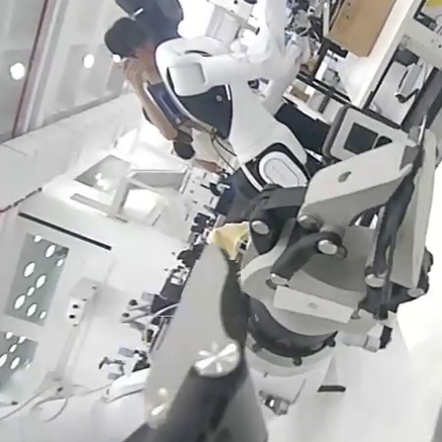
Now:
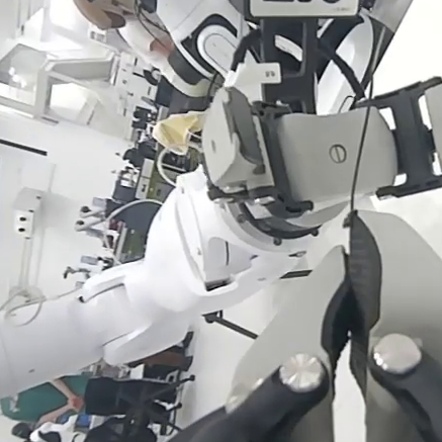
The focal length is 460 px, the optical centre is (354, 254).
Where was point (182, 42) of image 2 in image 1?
[246, 164]
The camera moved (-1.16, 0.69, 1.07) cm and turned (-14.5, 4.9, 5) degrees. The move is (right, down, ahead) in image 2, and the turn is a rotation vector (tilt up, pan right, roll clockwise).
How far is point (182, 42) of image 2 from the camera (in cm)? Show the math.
Match in image 1: (246, 164)
Lens distortion: small
Corrected for the turn = (246, 164) rotated by (14.5, -4.9, -5) degrees = (178, 43)
Shift in x = 178 - 182 = -4 px, too small to triangulate
Depth ≈ 169.7 cm
